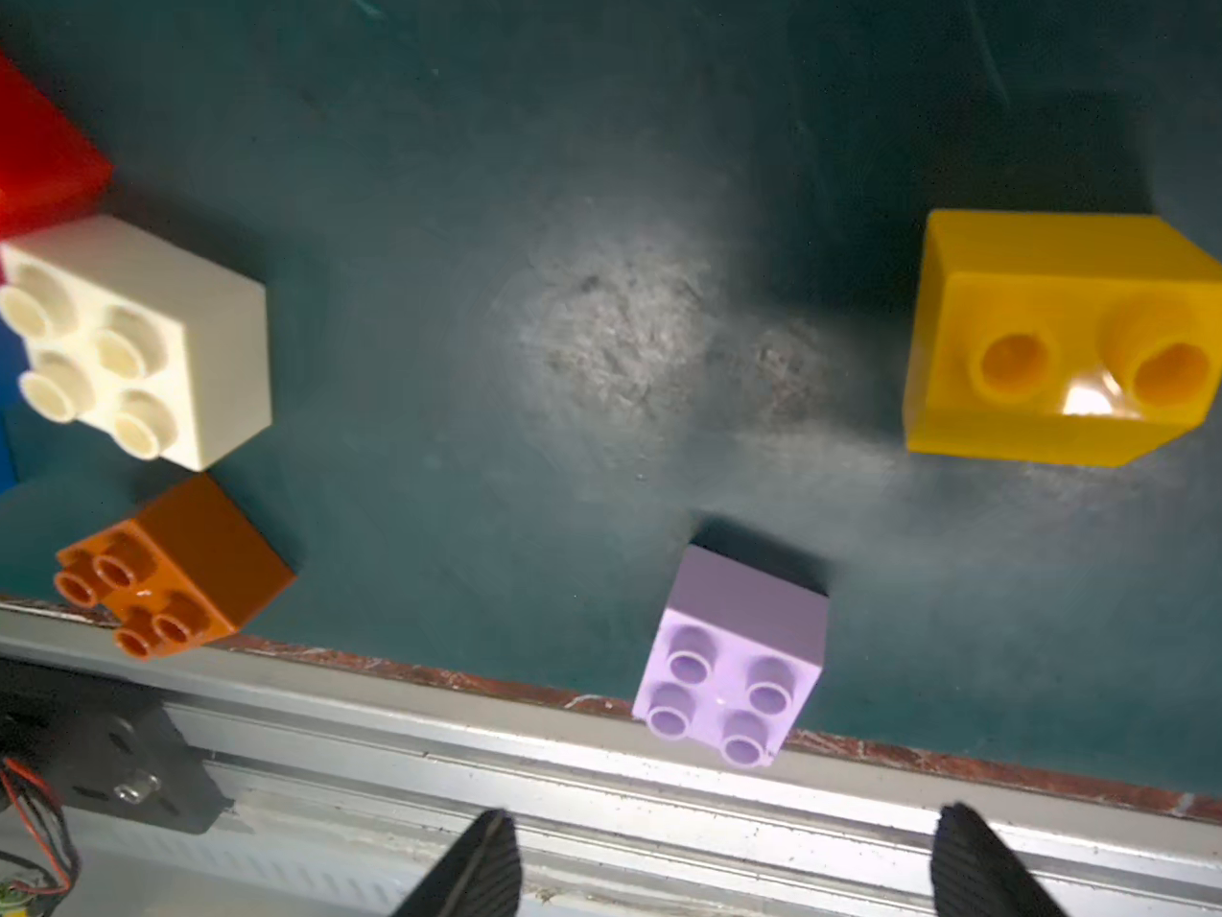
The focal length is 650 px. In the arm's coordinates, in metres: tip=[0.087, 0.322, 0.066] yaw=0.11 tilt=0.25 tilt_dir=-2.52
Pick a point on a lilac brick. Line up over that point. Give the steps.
Lilac brick: at (735, 656)
Where the gripper would land: (751, 664)
Gap right in the image ≈ -0.003 m
Gap up in the image ≈ 0.001 m
Image right, in the arm's axes = (cos(yaw), sin(yaw)) = (cos(0.11), sin(0.11)) = (0.994, 0.110)
Image up, in the arm's axes = (-sin(yaw), cos(yaw)) = (-0.110, 0.994)
Move = gap right · image right + gap up · image up = -0.003 · (0.994, 0.110) + 0.001 · (-0.110, 0.994) = (-0.003, 0.001) m
New position = tip + move = (0.087, 0.322) + (-0.003, 0.001) = (0.084, 0.323) m
Length of the move = √((-0.003)² + 0.001²) = 0.003 m
Lined up already (within 0.02 m)? 0.003 < 0.02, so yes
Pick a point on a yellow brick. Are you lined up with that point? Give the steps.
Yellow brick: at (1069, 339)
Where the gripper would land: (751, 664)
Gap right in the image ≈ 0.036 m
Gap up in the image ≈ 0.067 m
Image right, in the arm's axes = (cos(yaw), sin(yaw)) = (cos(0.11), sin(0.11)) = (0.994, 0.110)
Image up, in the arm's axes = (-sin(yaw), cos(yaw)) = (-0.110, 0.994)
Move = gap right · image right + gap up · image up = 0.036 · (0.994, 0.110) + 0.067 · (-0.110, 0.994) = (0.028, 0.071) m
New position = tip + move = (0.087, 0.322) + (0.028, 0.071) = (0.115, 0.393) m
Length of the move = √(0.028² + 0.071²) = 0.076 m
Lined up (within 0.02 m)? 0.076 ≥ 0.02, so no
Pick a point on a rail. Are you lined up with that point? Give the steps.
Rail: at (1069, 875)
Where the gripper would land: (751, 664)
Gap right in the image ≈ 0.086 m
Gap up in the image ≈ -0.083 m
Image right, in the arm's axes = (cos(yaw), sin(yaw)) = (cos(0.11), sin(0.11)) = (0.994, 0.110)
Image up, in the arm's axes = (-sin(yaw), cos(yaw)) = (-0.110, 0.994)
Move = gap right · image right + gap up · image up = 0.086 · (0.994, 0.110) + (-0.083) · (-0.110, 0.994) = (0.095, -0.073) m
New position = tip + move = (0.087, 0.322) + (0.095, -0.073) = (0.182, 0.249) m
Length of the move = √(0.095² + (-0.073)²) = 0.120 m
Lined up (within 0.02 m)? 0.120 ≥ 0.02, so no
